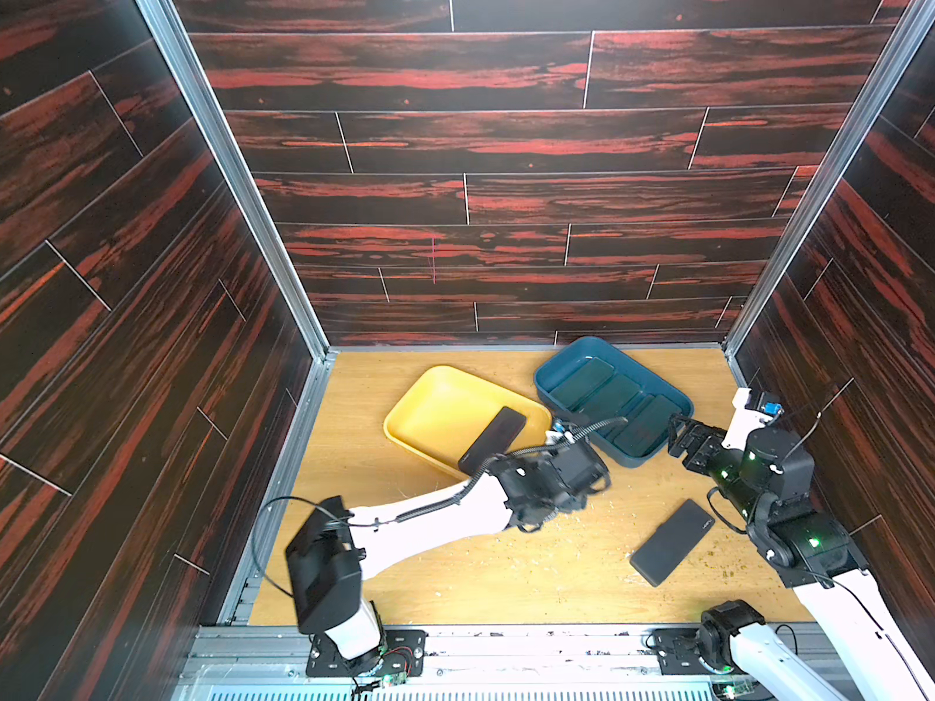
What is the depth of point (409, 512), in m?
0.464
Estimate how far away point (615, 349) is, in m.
1.129
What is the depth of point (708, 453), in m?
0.613
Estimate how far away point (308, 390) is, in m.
1.194
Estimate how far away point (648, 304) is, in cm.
113.1
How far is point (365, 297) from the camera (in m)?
1.092
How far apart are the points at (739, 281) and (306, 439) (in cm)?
115.1
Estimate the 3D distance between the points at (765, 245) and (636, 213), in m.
0.330
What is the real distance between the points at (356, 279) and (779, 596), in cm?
114.0
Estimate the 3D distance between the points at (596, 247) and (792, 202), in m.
0.424
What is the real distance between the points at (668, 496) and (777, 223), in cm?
65.8
